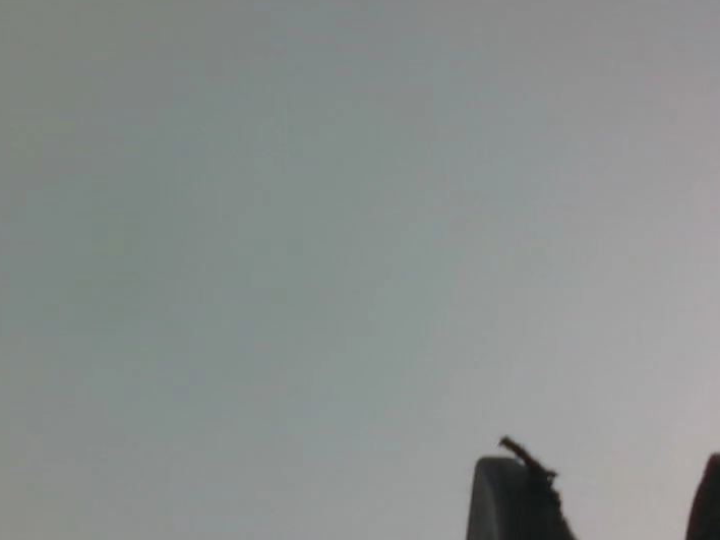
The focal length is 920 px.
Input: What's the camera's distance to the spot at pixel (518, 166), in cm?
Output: 33.6 cm
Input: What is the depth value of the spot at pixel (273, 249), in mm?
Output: 325 mm
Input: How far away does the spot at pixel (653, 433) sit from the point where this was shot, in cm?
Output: 36.1 cm
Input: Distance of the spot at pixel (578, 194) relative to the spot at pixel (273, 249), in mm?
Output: 111 mm
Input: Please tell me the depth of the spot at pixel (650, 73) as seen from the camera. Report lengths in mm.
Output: 339 mm
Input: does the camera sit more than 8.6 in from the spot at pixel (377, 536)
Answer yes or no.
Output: Yes
